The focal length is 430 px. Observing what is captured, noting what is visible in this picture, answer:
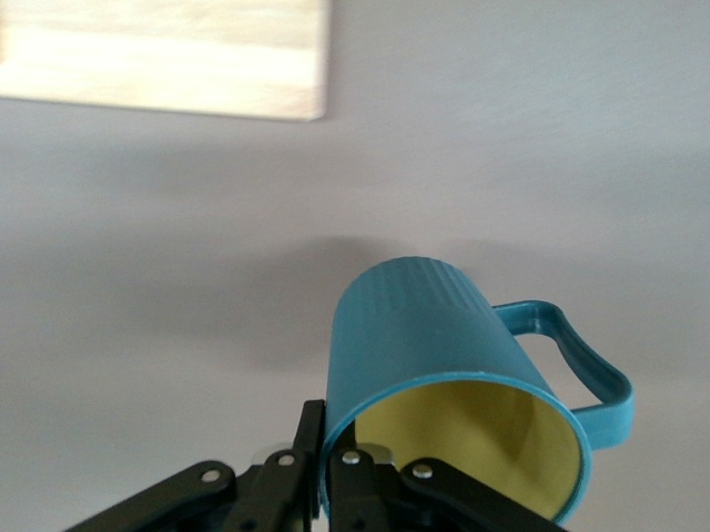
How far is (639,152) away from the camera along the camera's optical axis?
0.256 meters

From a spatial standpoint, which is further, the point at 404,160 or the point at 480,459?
the point at 404,160

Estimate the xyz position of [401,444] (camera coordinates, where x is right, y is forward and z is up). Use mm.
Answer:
(19, 188, -78)

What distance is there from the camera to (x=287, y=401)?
31.3 centimetres

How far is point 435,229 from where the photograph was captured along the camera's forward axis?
0.272 metres

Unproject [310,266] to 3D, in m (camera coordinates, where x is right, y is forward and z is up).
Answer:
(-0.031, 0.281, 0.001)

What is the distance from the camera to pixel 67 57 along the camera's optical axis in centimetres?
23.2

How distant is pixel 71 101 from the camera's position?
250 mm

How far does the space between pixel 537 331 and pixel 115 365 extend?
278 millimetres

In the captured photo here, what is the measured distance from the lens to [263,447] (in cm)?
32.2

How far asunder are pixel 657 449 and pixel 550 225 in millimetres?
199

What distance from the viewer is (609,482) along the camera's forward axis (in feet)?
1.080

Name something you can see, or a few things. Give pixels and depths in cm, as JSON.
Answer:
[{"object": "cup", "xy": [444, 344], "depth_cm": 12.8}]

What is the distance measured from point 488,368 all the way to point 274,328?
0.659 feet

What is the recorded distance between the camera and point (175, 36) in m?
0.229

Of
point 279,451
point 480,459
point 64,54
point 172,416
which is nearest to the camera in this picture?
point 279,451

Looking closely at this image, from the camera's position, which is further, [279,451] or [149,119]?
[149,119]

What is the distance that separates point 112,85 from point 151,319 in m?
0.148
